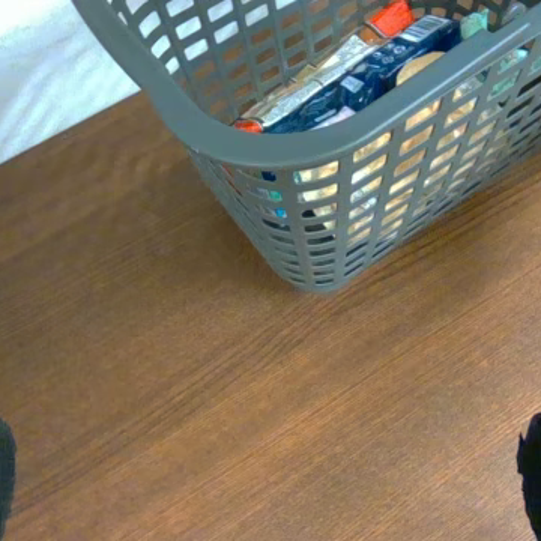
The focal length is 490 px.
The in-plane displacement between the gripper axis and the basket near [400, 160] amounts to 3 inches to the right and 0 inches up.
Measured along the approach axis, the fingertips are short of the basket by 9 inches.
